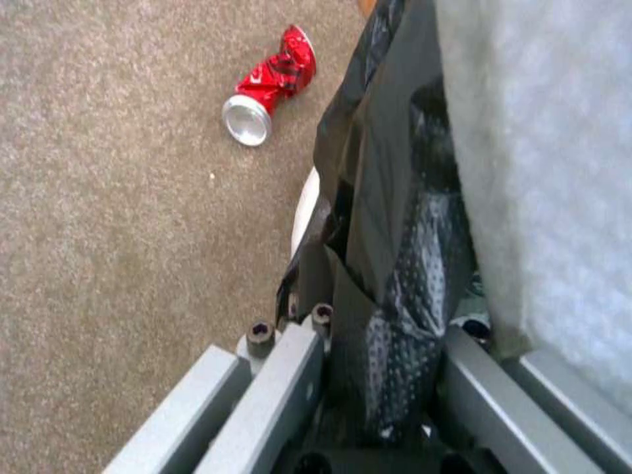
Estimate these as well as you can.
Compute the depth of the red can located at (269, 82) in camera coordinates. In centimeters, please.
35.5
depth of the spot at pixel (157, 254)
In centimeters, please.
32.1
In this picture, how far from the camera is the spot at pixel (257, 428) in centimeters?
6.2
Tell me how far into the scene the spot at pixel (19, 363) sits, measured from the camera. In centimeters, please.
27.2
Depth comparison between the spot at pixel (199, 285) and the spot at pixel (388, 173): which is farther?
spot at pixel (199, 285)
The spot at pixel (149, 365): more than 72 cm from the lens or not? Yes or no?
No
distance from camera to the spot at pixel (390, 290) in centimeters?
7.0
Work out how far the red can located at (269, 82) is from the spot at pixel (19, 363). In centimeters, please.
30.3
